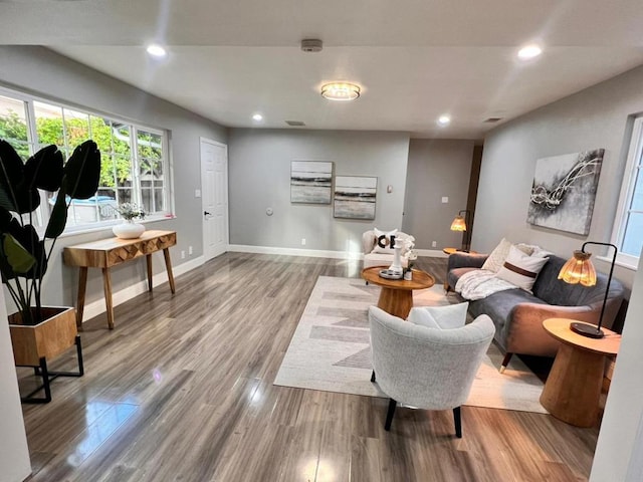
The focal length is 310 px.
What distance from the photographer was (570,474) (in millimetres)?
1647

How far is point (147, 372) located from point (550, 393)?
2949mm

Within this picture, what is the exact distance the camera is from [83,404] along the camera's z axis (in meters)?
2.03

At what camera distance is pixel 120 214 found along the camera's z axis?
3570 mm

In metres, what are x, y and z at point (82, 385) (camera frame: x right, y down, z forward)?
(-1.72, 1.04, 2.21)

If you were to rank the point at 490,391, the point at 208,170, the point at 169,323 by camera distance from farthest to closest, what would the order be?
the point at 208,170
the point at 169,323
the point at 490,391

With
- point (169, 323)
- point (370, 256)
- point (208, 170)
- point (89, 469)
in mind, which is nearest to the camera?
point (89, 469)

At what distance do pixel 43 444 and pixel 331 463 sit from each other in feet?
5.26

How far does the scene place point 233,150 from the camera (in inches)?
249

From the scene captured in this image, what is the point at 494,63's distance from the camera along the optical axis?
8.42 ft

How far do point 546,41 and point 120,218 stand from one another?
4.28 m

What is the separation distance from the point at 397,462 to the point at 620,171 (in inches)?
118

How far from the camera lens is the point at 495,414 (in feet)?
6.84

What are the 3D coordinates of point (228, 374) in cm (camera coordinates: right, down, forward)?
(-73, 104, 241)

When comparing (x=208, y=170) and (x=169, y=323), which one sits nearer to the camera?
(x=169, y=323)

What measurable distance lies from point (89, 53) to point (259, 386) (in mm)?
3159

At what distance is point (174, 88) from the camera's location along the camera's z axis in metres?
3.62

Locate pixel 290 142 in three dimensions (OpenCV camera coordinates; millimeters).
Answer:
(-614, -1984, 6160)

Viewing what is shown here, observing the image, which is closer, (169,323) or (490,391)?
(490,391)

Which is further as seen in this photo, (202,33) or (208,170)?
(208,170)

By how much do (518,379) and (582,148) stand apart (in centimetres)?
236

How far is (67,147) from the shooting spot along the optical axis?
3053mm

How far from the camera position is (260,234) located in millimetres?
6543
